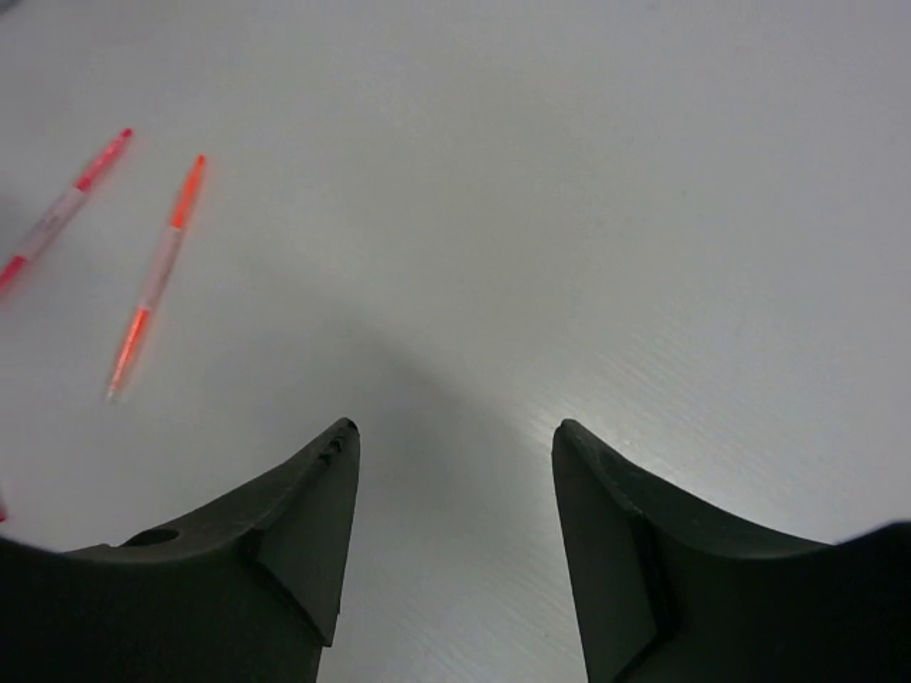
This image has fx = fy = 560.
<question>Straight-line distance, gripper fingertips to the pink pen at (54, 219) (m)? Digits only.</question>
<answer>0.300</answer>
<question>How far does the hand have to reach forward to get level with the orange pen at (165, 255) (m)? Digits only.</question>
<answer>0.159</answer>
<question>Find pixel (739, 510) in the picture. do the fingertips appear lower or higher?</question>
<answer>higher</answer>
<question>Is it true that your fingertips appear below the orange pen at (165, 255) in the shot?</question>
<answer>yes</answer>
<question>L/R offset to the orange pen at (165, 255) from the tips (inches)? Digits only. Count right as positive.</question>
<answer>-6.3</answer>
